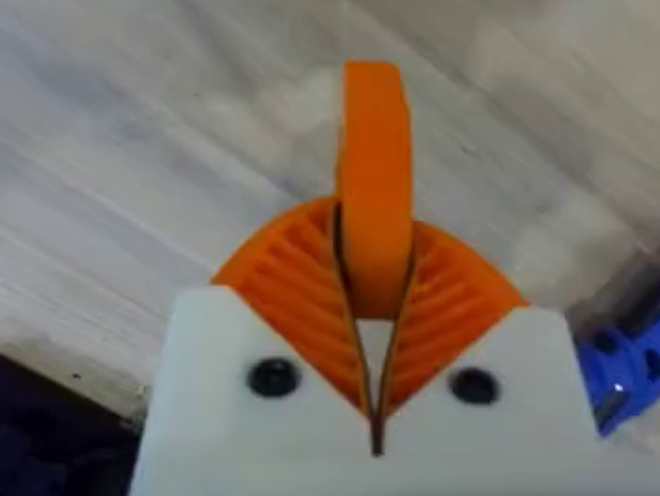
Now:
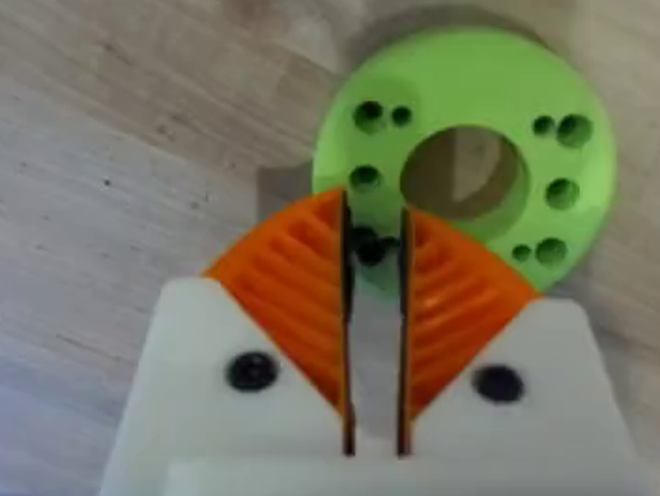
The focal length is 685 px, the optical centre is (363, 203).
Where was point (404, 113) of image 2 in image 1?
out of view
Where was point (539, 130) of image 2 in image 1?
out of view
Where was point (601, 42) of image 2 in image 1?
out of view
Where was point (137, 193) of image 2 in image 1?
out of view
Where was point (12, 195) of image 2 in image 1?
out of view
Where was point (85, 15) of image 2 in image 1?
out of view
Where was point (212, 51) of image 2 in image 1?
out of view
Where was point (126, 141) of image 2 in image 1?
out of view
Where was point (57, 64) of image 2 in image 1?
out of view
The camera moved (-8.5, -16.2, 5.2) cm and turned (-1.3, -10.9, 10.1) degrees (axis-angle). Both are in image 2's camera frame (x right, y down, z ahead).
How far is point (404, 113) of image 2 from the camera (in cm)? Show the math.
Match in image 1: out of view, so can't triangulate
Depth ≈ 19.7 cm
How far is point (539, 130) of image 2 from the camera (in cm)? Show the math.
Match in image 1: out of view, so can't triangulate
Depth ≈ 19.9 cm
